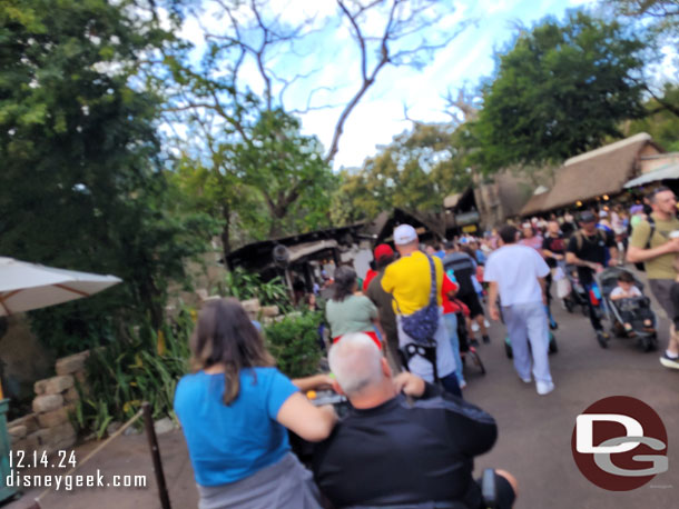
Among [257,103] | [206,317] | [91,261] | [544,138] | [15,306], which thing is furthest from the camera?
[544,138]

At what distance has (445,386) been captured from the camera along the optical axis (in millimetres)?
4750

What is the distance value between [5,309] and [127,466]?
2.60 metres

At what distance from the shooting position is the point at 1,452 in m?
4.70

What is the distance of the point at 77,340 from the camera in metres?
8.30

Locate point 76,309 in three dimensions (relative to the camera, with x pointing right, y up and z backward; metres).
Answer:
(-4.43, -0.93, -8.25)

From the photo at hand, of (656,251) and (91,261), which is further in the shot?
(91,261)

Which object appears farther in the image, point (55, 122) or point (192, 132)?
point (192, 132)

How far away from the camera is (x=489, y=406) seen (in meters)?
5.23

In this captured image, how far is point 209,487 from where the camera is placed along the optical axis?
2127 mm

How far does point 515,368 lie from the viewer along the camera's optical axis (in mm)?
6070

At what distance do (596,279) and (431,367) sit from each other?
122 inches

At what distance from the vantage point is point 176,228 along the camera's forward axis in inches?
345

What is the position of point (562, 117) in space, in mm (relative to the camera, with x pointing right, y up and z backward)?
(11384, 7012, -25016)

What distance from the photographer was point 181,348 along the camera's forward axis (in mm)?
7566

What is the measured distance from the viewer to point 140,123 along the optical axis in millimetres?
8172

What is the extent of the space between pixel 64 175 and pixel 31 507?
210 inches

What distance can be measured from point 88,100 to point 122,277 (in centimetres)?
291

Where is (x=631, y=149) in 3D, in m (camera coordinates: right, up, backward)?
(15.64, 5.63, -26.25)

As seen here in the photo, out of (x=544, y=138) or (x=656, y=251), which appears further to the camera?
(x=544, y=138)

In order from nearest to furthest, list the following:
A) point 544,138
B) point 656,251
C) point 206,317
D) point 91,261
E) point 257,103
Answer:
point 206,317 < point 656,251 < point 91,261 < point 257,103 < point 544,138

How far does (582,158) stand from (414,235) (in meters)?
27.1

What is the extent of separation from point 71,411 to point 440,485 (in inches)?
267
